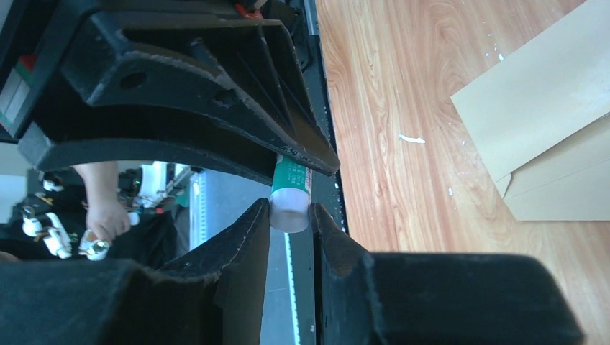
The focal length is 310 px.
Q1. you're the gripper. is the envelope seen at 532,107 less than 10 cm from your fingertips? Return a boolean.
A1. False

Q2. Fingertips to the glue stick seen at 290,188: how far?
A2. About 1.3 cm

